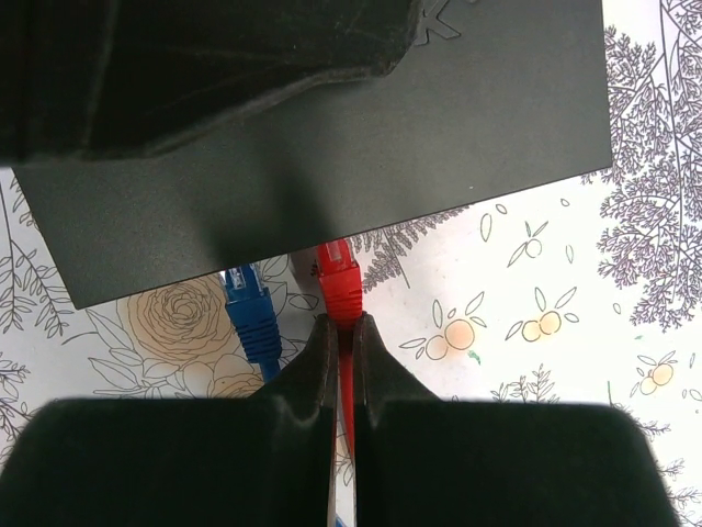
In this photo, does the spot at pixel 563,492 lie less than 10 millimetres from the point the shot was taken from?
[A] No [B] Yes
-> A
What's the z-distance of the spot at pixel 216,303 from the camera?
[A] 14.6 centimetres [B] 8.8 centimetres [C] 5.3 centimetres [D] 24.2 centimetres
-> A
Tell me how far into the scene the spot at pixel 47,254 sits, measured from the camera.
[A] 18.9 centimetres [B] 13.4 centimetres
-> B
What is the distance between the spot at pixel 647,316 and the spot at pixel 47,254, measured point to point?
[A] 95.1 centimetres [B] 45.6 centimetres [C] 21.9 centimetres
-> C
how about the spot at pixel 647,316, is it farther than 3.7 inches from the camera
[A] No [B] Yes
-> B
